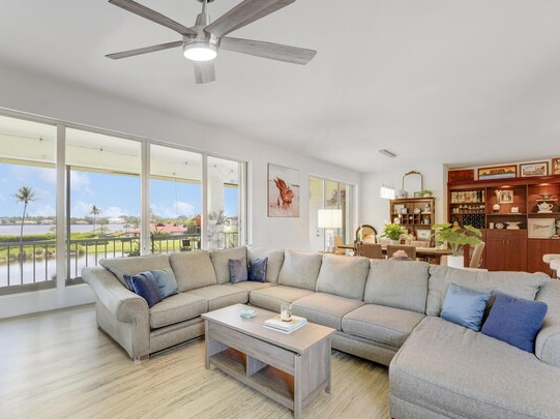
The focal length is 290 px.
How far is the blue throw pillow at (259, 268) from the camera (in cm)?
399.8
